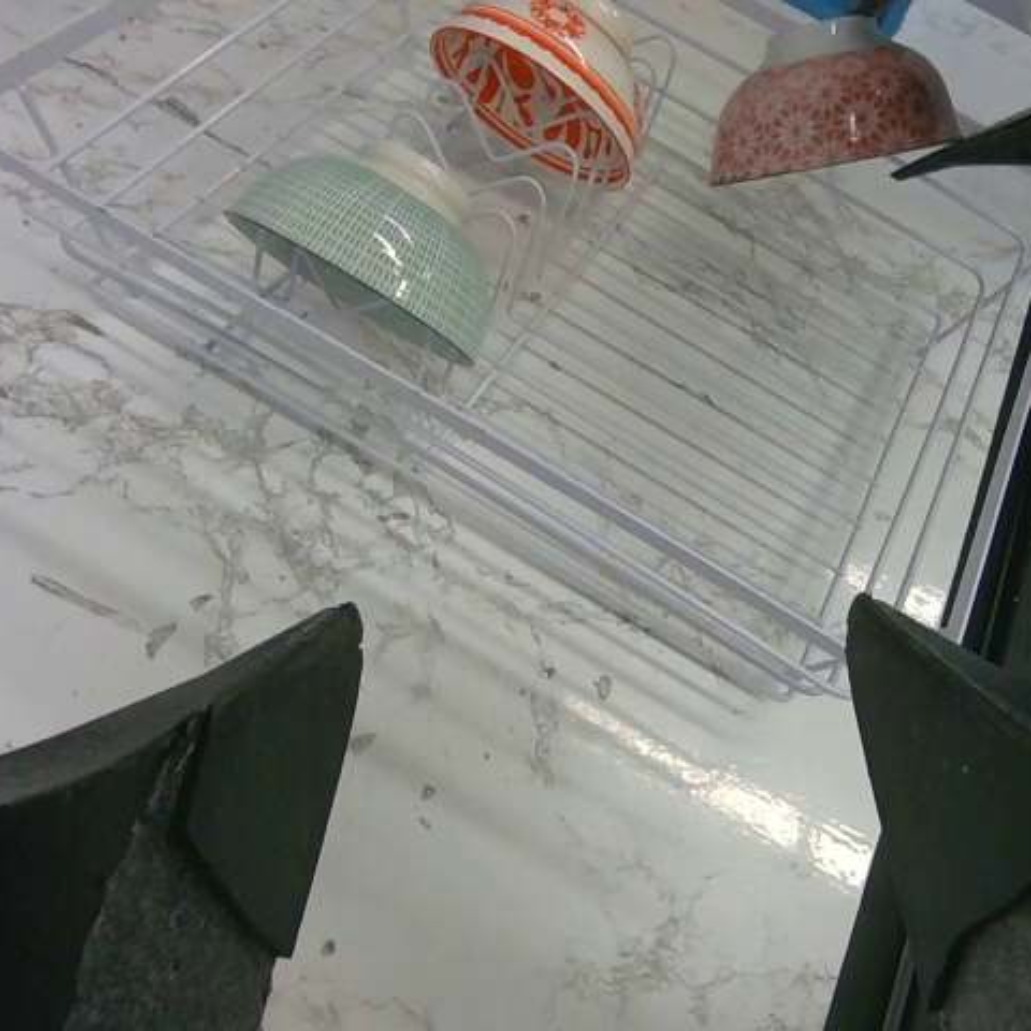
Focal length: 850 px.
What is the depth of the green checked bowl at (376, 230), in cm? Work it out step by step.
Actual size ≈ 9.0 cm
Edge pixels: (272, 170), (490, 291)
Size in the image = √((490 − 272)² + (291 − 170)²) = 249 px
Depth = focal length × actual size / size in the image = 850 × 9.0 / 249 = 30.7 cm
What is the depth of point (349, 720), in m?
0.140
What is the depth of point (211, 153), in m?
0.452
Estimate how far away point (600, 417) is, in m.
0.433
